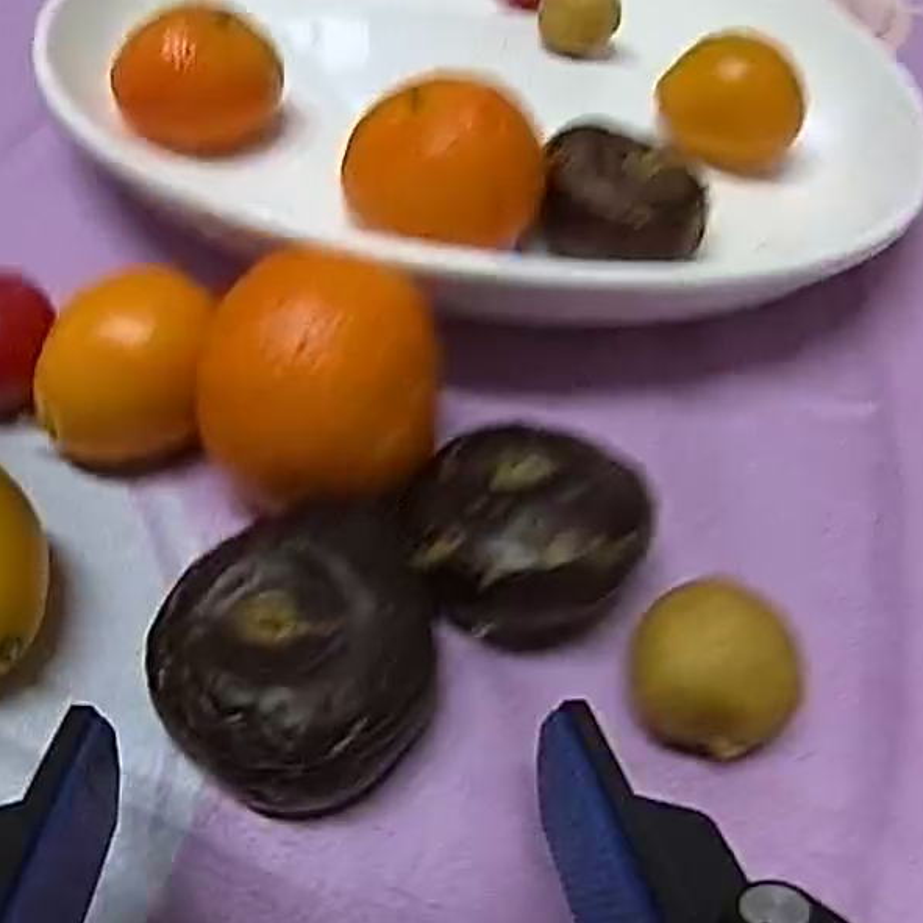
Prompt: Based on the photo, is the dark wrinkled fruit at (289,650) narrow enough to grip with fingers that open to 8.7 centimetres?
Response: Yes

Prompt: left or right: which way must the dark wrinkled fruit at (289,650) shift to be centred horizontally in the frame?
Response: Right

